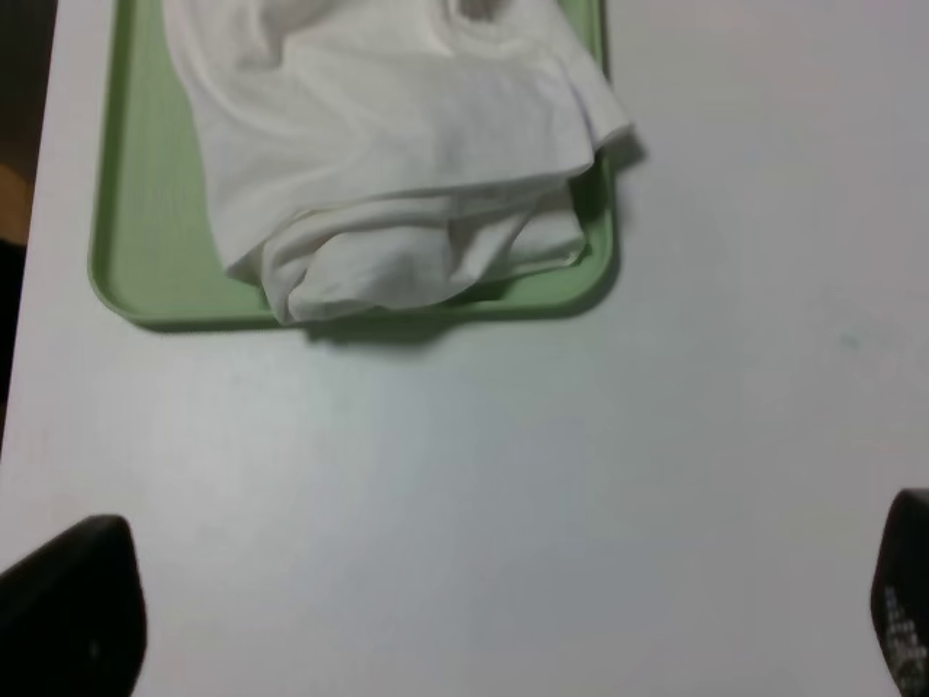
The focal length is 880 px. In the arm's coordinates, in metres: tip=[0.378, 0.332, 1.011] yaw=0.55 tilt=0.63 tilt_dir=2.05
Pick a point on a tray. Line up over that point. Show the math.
Tray: at (129, 282)
Spot straight below the gripper: (449, 561)
Offset right in the picture ≈ -0.159 m
Offset up in the picture ≈ 0.139 m
Picture right, in the arm's axes = (cos(yaw), sin(yaw)) = (cos(0.55), sin(0.55)) = (0.853, 0.523)
Picture up, in the arm's axes = (-sin(yaw), cos(yaw)) = (-0.523, 0.853)
Move = offset right · picture right + offset up · picture up = -0.159 · (0.853, 0.523) + 0.139 · (-0.523, 0.853) = (-0.208, 0.035) m
Target = tip + move = (0.378, 0.332) + (-0.208, 0.035) = (0.170, 0.367) m
Length of the move = √((-0.208)² + 0.035²) = 0.211 m
Lined up before the move (within 0.02 m)? 0.211 ≥ 0.02, so no
